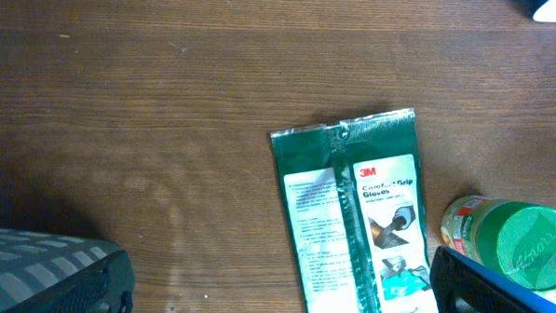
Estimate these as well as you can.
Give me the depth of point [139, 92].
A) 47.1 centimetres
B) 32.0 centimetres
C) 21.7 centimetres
B)
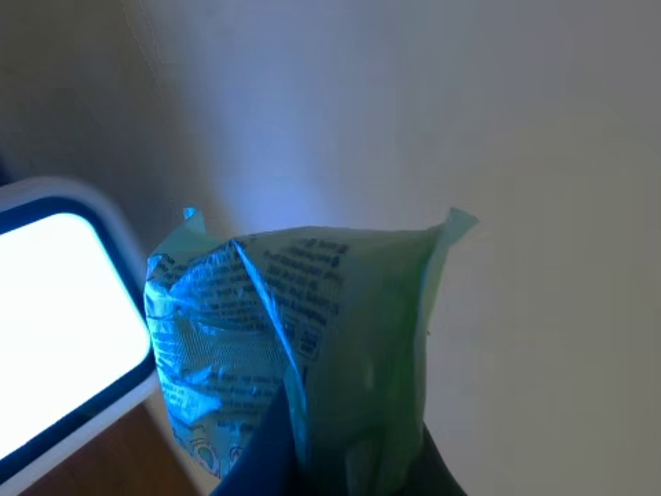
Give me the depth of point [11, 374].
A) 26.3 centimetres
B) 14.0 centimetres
B)
